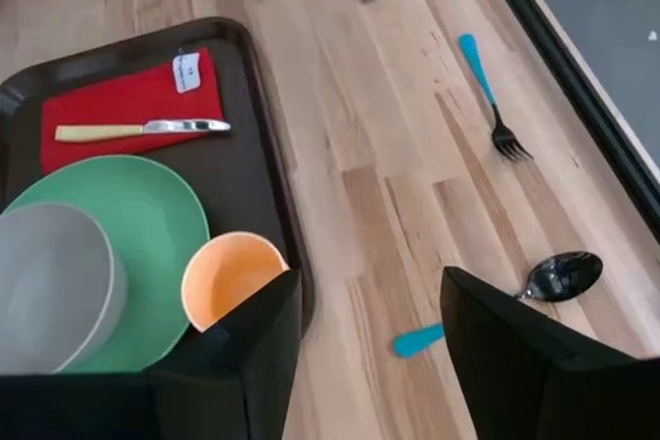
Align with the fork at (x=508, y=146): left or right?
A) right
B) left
A

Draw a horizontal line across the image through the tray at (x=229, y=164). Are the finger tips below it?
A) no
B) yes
B

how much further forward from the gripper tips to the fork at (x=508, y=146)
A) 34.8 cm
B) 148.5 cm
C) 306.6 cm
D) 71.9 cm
A

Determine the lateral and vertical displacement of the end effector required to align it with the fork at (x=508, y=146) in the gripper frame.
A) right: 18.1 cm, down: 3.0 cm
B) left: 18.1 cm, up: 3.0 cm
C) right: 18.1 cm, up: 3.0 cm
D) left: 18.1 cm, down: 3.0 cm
A

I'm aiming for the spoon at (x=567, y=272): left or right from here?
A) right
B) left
A

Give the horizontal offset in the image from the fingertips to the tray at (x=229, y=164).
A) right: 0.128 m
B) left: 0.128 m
B

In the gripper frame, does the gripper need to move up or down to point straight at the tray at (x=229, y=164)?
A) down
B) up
A

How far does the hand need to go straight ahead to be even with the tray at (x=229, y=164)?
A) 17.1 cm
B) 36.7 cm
B

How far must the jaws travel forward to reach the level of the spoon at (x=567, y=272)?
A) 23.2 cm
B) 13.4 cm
A

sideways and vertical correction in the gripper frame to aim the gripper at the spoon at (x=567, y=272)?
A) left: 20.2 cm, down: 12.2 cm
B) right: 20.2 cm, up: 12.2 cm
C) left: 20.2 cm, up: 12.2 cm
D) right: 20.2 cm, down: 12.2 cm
D

